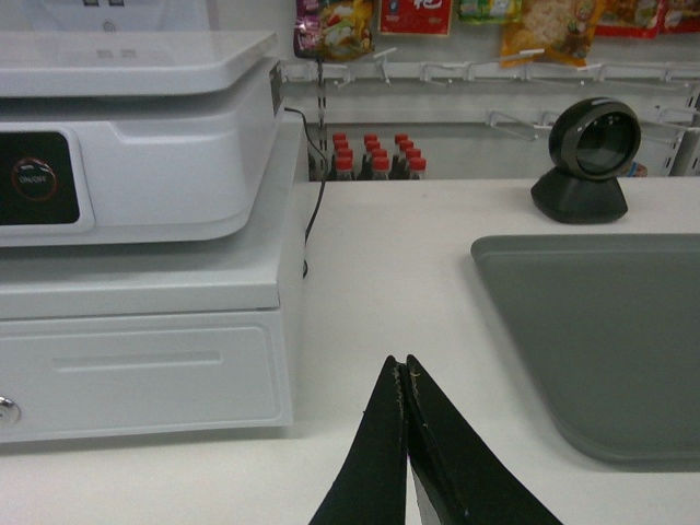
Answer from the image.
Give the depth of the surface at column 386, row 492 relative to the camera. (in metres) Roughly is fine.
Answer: 0.06
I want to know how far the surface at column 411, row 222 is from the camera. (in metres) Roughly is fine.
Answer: 0.54
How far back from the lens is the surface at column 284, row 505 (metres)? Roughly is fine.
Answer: 0.23
